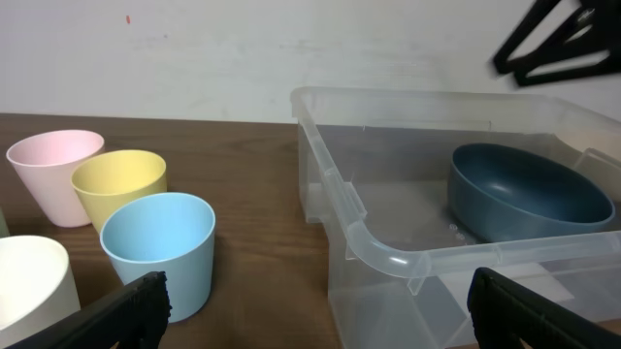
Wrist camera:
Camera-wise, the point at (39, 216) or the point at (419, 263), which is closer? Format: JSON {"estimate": "point at (419, 263)"}
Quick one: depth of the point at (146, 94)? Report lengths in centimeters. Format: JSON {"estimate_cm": 55.5}
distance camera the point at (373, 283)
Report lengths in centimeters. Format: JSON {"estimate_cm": 17.6}
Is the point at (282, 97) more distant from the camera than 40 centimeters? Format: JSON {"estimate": true}
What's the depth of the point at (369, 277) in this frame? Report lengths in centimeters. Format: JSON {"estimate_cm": 17.1}
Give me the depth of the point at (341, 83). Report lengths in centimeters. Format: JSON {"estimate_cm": 57.8}
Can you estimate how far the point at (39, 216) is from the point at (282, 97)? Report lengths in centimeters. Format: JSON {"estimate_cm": 39.1}
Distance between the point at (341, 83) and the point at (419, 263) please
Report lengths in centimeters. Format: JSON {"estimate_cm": 47.5}
